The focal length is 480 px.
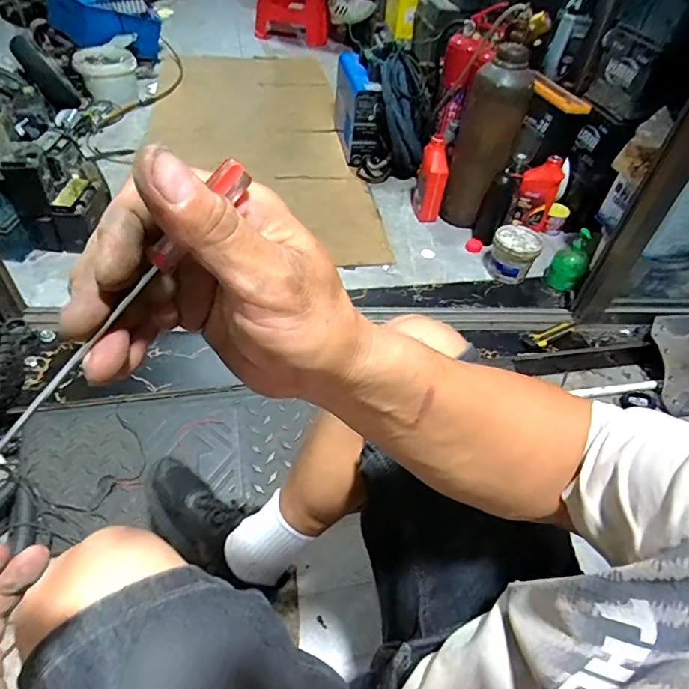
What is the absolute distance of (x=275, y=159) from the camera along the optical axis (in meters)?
1.86

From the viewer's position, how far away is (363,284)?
123.2 cm

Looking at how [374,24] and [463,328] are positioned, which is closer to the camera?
[463,328]

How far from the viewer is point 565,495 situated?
0.34 meters

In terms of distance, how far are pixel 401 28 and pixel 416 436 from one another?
2044 millimetres

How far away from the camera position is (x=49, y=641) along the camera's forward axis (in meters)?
0.31

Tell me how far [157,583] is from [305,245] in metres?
0.28

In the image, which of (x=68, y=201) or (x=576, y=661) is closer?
(x=576, y=661)

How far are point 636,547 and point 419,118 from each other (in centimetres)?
150.5

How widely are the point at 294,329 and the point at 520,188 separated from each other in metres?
1.32

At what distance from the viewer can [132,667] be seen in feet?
1.03

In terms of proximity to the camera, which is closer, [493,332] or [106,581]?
[106,581]

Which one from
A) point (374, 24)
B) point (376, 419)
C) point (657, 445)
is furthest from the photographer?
point (374, 24)

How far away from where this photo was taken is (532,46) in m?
1.24

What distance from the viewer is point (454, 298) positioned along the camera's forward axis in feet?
4.05

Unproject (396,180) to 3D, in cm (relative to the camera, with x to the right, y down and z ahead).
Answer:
(17.1, -53.8, 159.5)

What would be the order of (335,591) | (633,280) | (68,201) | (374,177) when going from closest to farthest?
1. (335,591)
2. (68,201)
3. (633,280)
4. (374,177)

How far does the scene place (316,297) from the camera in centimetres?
20.4

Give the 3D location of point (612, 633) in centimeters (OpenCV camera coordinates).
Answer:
(16.6, 17.9, 30.0)

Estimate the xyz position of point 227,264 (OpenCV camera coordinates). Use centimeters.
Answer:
(-4.4, -3.0, 18.4)

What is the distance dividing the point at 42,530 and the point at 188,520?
0.29m

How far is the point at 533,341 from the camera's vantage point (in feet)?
3.71

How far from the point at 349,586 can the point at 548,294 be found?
875mm
